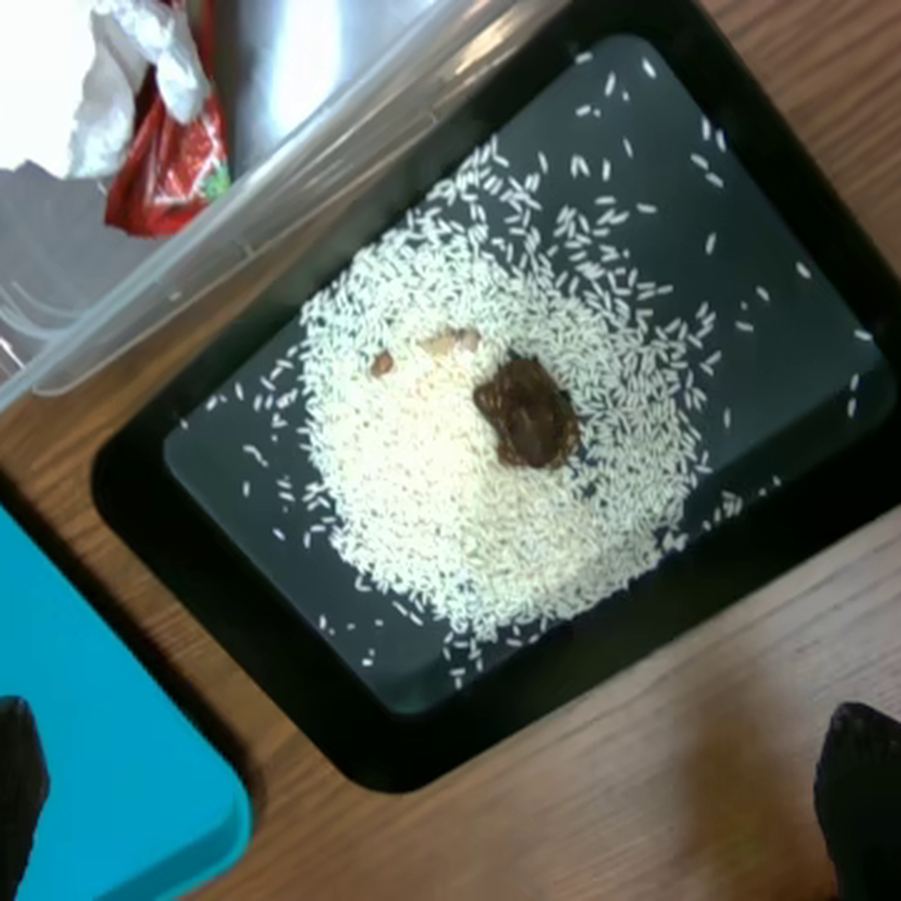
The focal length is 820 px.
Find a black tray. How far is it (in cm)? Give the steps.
Position in the image: (824, 459)
Edges: (353, 210), (715, 609)
Size in the image = √((715 − 353)² + (609 − 210)²) = 539 px
Real size ≈ 19.7 cm
Distance from the camera = focal length × real size / size in the image = 820 × 19.7 / 539 = 30.0 cm
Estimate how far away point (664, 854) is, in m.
0.37
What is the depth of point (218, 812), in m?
0.41
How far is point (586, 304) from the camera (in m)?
0.30
